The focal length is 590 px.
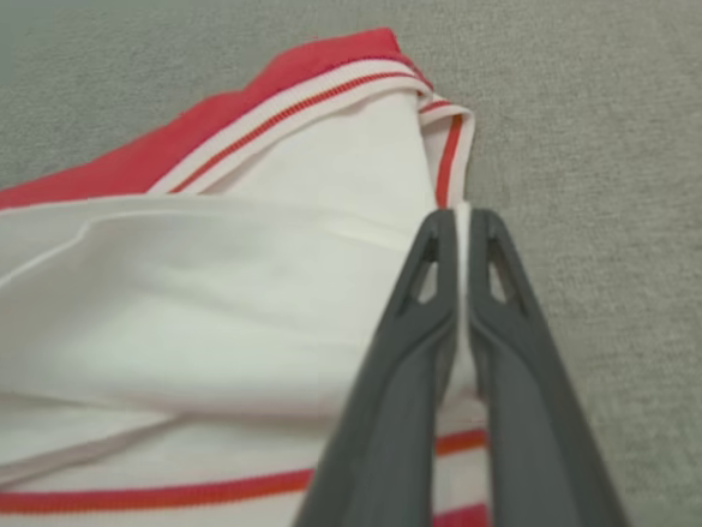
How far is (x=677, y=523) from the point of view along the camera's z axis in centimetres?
9.9

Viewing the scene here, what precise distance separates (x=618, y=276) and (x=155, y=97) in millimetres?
185

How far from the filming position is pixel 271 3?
275 millimetres

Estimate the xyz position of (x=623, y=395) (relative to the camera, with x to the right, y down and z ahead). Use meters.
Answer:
(0.054, 0.027, 0.114)

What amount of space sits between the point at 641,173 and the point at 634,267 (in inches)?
1.24

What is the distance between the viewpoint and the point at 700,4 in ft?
0.619

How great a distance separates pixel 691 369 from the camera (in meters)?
0.113

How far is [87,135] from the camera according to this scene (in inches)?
9.02

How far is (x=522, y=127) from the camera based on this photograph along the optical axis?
0.553 ft

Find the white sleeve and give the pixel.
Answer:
(160, 298)

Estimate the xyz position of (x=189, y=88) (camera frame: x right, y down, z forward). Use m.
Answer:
(-0.061, -0.067, 0.234)

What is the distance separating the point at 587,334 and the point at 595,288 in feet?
0.040

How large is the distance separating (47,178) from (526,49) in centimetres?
16.4

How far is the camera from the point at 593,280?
0.131 metres

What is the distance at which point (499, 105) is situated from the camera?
0.179 metres
